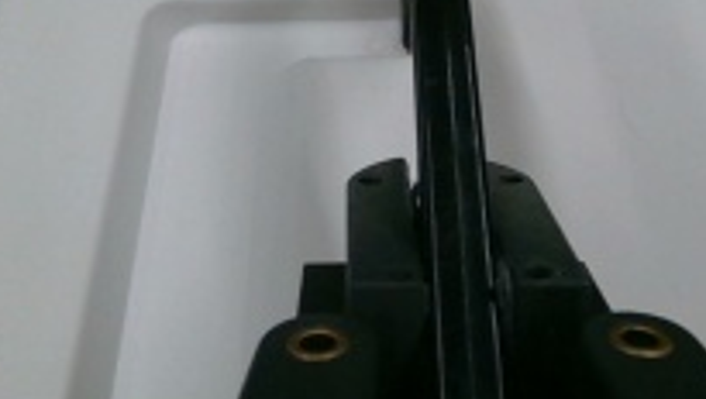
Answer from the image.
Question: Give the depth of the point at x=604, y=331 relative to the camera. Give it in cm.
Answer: The point at x=604, y=331 has a depth from the camera of 7.0 cm.

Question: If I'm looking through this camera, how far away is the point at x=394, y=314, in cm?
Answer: The estimated depth of the point at x=394, y=314 from the camera is 7.8 cm.

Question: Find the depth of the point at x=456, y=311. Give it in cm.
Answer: The point at x=456, y=311 lies at roughly 7.9 cm from the camera.

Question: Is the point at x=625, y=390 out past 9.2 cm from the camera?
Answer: No

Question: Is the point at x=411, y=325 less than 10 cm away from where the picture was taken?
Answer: Yes

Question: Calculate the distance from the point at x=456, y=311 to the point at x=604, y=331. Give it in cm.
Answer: The distance of the point at x=456, y=311 from the point at x=604, y=331 is about 1.6 cm.

